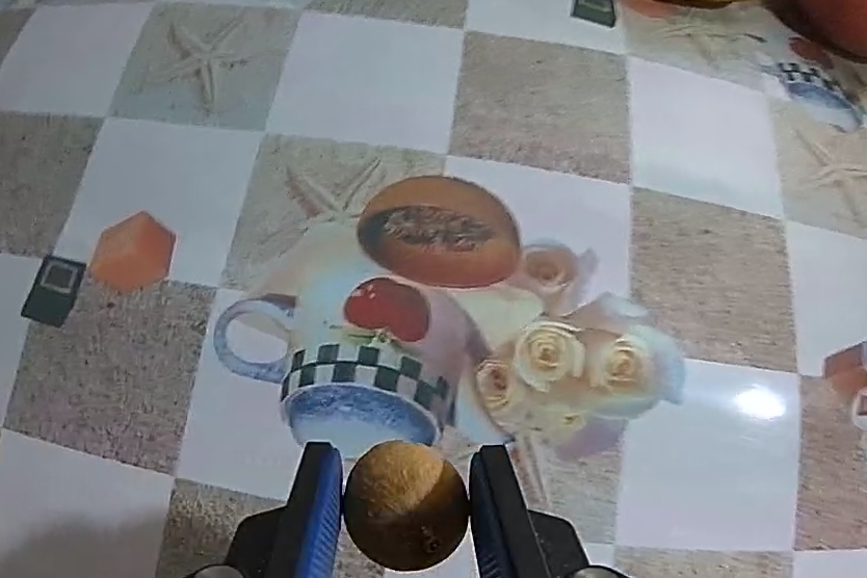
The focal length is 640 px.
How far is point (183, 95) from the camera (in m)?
0.226
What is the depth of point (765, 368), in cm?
18.9
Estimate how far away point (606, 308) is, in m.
0.198
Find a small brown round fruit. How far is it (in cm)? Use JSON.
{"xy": [406, 497], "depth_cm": 11.4}
